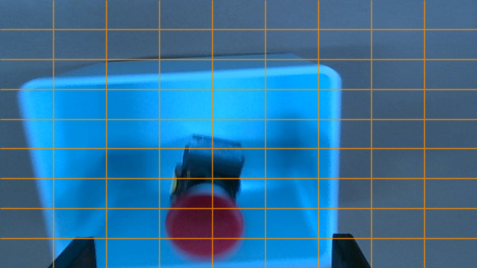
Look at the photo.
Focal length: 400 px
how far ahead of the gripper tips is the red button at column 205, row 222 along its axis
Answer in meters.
0.029
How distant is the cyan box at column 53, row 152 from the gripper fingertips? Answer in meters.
0.098
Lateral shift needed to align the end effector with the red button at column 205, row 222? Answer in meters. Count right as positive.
-0.007
